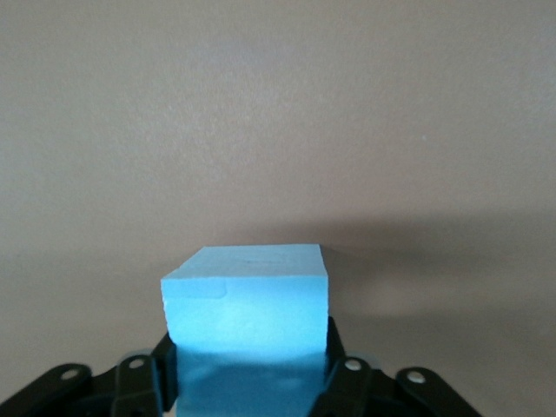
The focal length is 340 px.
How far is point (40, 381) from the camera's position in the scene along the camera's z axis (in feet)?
0.34

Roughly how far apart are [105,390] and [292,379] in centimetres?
6.4

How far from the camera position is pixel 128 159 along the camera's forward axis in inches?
7.16

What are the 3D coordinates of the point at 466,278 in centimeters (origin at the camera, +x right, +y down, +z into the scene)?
(9.7, 3.6, 17.3)

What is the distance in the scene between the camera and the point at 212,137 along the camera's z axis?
0.583 ft

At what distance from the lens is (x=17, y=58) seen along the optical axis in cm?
18.2

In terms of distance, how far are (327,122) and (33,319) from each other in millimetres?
202

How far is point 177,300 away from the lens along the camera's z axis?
0.12 m

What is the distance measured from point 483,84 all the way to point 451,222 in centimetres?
7.0

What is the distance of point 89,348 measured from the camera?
0.19 metres

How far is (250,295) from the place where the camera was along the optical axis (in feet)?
0.40

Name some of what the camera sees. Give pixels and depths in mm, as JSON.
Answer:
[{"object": "blue block", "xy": [248, 304], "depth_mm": 123}]

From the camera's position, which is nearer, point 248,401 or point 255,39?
point 248,401

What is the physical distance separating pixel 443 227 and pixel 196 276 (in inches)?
4.93

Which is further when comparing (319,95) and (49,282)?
(49,282)

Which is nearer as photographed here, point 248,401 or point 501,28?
point 248,401

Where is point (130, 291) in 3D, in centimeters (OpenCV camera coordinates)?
(-8.4, 4.6, 18.8)

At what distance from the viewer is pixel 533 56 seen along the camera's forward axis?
16.1 cm
